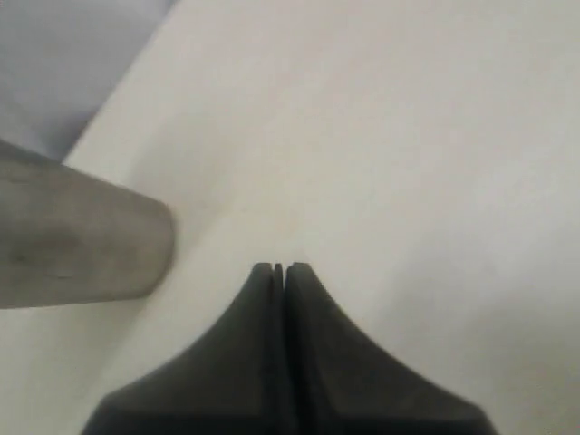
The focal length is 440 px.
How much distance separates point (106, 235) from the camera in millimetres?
223

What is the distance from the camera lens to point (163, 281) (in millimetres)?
264

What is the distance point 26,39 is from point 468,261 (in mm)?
312

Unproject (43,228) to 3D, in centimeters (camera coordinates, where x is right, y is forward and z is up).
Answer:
(-10.6, 19.6, -1.4)

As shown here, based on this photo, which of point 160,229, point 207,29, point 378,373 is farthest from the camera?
point 207,29

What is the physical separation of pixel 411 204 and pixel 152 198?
0.523ft

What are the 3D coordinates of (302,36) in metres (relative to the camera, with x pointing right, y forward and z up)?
(0.008, 0.251, 0.090)

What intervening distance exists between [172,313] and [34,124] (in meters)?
0.208

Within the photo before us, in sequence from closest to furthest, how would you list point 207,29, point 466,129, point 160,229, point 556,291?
point 556,291 < point 466,129 < point 160,229 < point 207,29

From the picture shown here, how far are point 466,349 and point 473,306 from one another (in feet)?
0.051

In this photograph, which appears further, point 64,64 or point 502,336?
point 64,64

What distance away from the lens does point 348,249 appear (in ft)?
0.659

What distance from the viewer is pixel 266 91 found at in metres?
0.255

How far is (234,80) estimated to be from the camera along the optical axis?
27.3 centimetres

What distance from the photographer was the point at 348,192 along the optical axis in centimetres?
20.8

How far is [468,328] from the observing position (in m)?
0.166

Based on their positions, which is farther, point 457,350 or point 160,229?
point 160,229

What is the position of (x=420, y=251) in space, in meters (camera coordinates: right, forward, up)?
(0.054, 0.182, -0.022)

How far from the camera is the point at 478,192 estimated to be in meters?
0.175

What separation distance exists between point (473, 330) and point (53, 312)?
0.284 m

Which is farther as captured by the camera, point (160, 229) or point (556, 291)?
point (160, 229)

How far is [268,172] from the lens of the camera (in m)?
0.239
